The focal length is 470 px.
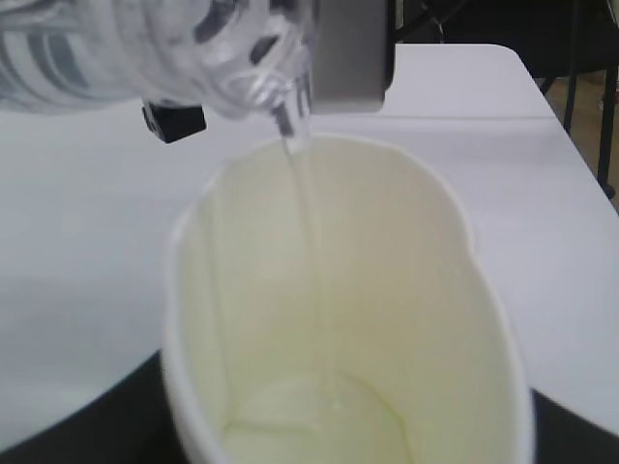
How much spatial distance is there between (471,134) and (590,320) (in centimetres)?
19.0

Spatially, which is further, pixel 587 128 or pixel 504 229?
pixel 587 128

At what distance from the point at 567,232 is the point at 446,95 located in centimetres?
19.9

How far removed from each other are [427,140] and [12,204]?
311 mm

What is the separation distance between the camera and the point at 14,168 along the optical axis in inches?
14.58

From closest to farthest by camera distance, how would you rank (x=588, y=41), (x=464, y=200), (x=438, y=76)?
1. (x=464, y=200)
2. (x=438, y=76)
3. (x=588, y=41)

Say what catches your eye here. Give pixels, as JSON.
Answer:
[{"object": "cup", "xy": [406, 289]}]

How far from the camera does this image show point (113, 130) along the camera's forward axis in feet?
1.353

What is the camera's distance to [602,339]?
23.3cm

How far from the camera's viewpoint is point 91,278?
0.906ft

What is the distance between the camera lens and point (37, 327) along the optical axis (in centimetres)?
25.0

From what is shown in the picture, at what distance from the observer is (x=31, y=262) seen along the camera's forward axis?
0.288 meters

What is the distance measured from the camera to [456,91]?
452mm

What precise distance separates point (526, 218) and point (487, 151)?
83 millimetres

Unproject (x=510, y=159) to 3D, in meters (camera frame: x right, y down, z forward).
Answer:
(0.150, -0.042, 0.359)

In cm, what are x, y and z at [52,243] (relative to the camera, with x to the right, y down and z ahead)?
(-16.1, 1.7, 30.1)

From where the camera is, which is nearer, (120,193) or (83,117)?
(120,193)

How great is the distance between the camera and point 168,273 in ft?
0.912
